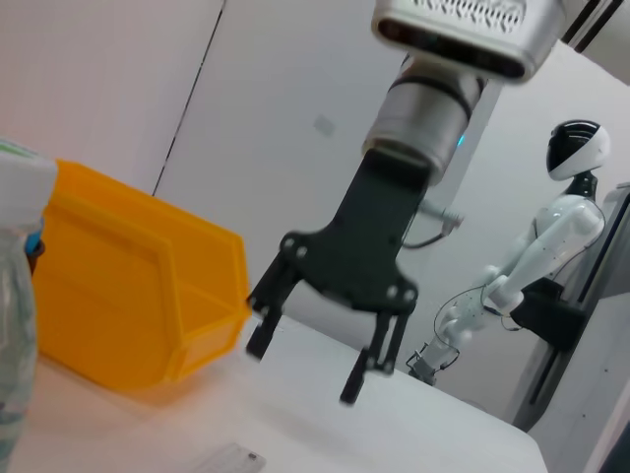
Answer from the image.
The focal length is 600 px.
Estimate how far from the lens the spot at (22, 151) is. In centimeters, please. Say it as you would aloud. Sixteen centimetres.
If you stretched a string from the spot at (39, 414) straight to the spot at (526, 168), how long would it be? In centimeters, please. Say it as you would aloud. Two hundred nineteen centimetres.
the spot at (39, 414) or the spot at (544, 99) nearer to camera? The spot at (39, 414).
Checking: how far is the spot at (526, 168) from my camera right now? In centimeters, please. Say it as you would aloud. Two hundred twenty-nine centimetres.
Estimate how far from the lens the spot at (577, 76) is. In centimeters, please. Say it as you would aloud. Two hundred twenty-three centimetres.
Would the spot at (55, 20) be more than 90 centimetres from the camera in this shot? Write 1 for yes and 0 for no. 0
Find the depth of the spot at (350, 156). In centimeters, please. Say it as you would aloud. Eighty-two centimetres.
